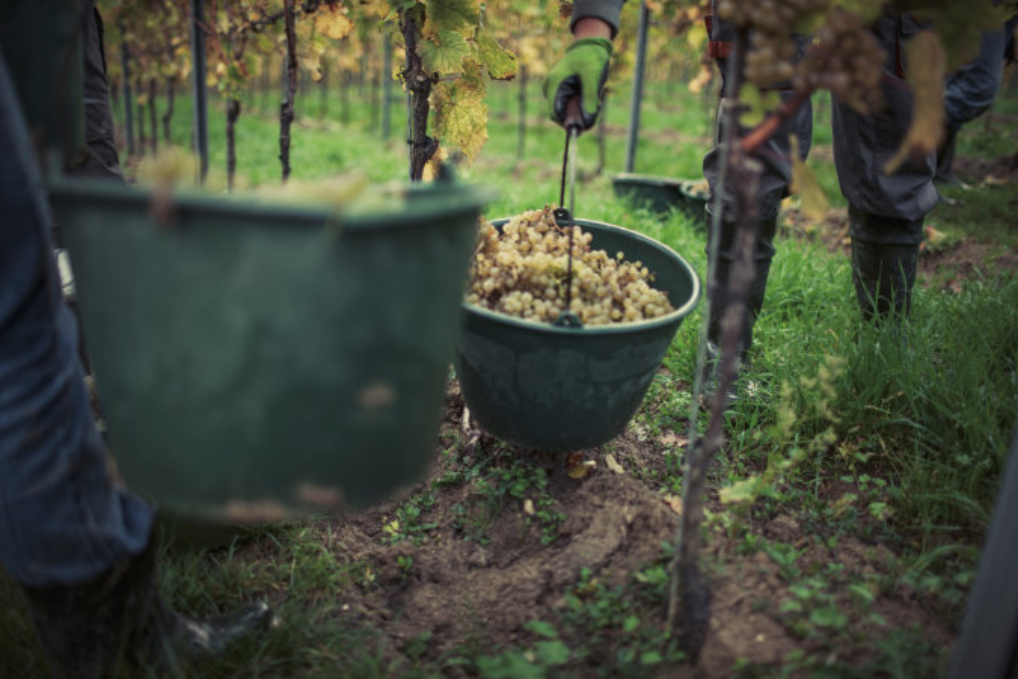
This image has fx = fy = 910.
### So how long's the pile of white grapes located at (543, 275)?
30.0 centimeters end to end.

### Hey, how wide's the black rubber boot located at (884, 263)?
Approximately 12.9 centimeters.

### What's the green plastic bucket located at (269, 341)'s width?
35.9 centimeters wide.

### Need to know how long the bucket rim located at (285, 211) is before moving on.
40.2 centimeters or so.

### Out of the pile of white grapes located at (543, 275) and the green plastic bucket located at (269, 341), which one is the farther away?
It would be the pile of white grapes.

